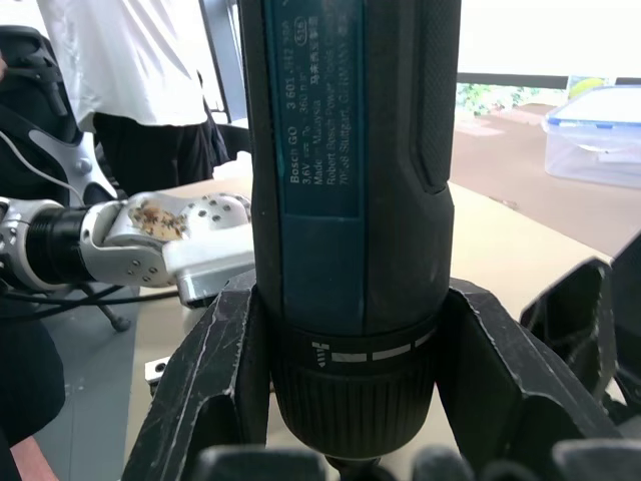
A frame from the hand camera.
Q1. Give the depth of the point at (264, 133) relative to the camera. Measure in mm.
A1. 63 mm

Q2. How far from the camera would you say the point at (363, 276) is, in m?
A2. 0.064 m

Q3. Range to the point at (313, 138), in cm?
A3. 6.0 cm

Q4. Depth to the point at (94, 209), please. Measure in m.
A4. 0.268 m

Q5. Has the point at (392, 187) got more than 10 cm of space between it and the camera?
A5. No

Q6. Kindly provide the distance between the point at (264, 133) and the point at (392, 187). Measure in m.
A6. 0.022 m

